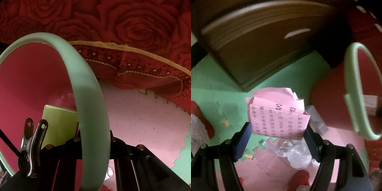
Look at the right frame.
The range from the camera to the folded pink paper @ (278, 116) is 4.1 in.
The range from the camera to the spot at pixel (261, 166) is 10.7 in.
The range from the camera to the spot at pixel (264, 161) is 11.0 in.
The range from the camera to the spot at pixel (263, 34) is 5.3 in.
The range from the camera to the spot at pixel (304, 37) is 9.4 in.
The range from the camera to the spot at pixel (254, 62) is 7.8 in.
